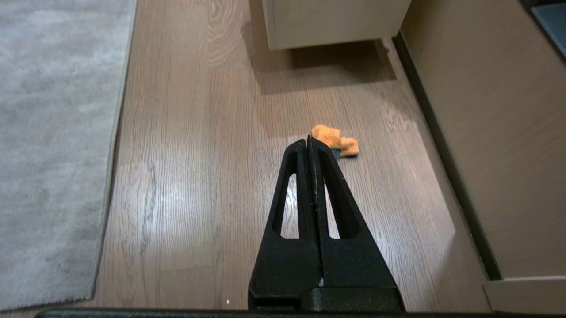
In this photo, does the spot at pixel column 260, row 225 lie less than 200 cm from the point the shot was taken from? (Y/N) Y
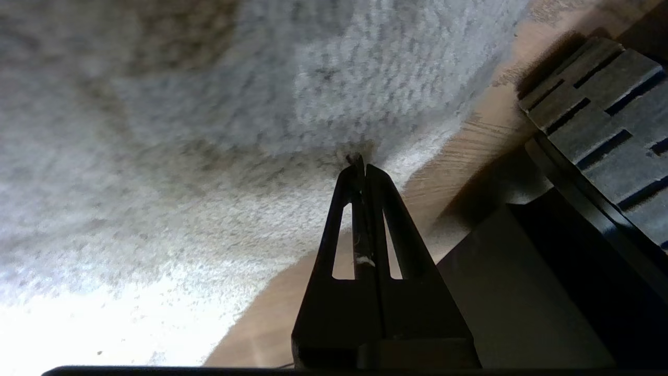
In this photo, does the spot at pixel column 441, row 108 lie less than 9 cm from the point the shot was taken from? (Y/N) N
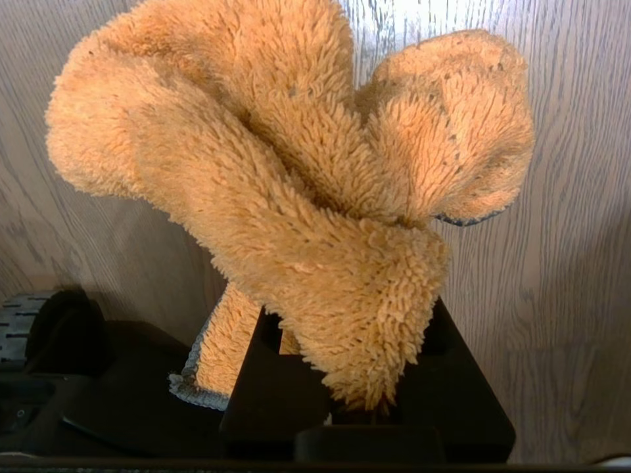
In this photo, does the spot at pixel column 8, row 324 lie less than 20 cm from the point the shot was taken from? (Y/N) N
